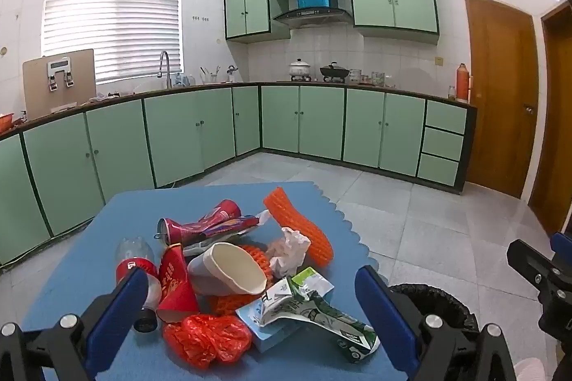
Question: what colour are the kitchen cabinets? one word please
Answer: green

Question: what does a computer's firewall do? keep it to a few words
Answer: blocks unwanted network traffic

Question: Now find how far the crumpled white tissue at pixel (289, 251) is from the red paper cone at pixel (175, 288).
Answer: 15.5 cm

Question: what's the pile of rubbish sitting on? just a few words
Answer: a blue table

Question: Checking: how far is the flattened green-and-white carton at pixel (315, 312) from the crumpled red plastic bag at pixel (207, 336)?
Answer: 11.0 cm

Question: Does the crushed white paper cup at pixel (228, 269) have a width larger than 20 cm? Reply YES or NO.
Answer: NO

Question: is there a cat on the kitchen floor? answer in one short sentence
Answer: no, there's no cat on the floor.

